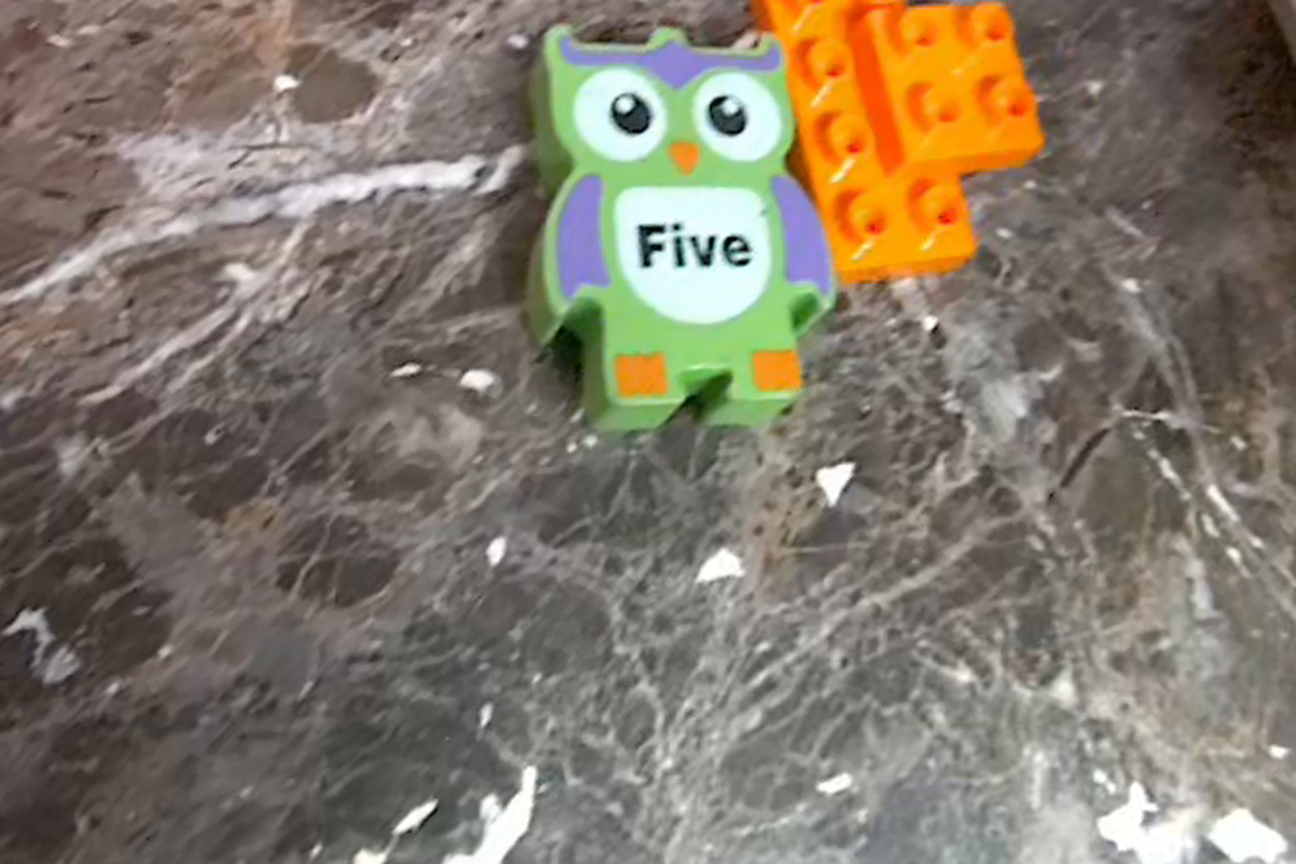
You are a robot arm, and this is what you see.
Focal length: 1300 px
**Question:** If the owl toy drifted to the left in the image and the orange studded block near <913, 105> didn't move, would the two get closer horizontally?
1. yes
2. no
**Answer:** 2

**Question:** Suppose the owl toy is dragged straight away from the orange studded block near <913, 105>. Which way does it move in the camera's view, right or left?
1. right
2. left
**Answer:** 2

